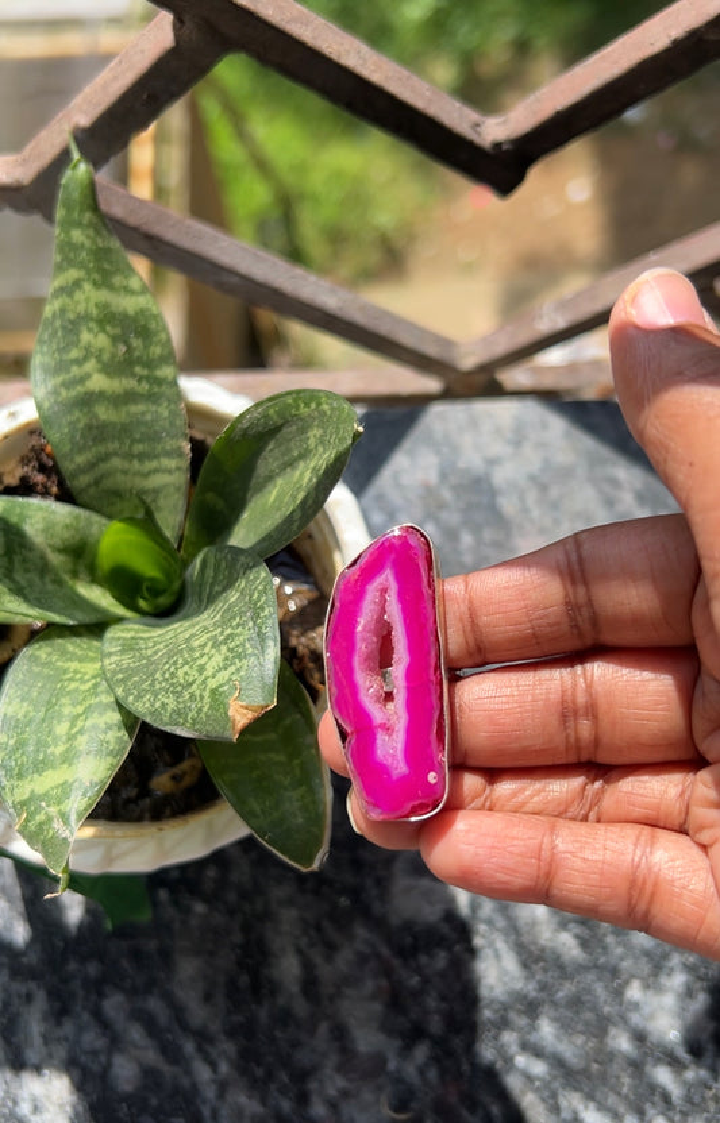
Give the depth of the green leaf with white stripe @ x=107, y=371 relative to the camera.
around 10.4 inches
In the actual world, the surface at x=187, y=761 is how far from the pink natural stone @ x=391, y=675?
around 1.9 inches
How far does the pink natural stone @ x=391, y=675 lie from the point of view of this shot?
around 10.6 inches
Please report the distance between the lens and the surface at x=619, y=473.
around 14.3 inches
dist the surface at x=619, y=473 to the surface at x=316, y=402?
around 5.3 inches
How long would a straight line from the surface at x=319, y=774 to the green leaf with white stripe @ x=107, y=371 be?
around 3.3 inches
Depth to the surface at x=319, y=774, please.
around 10.4 inches
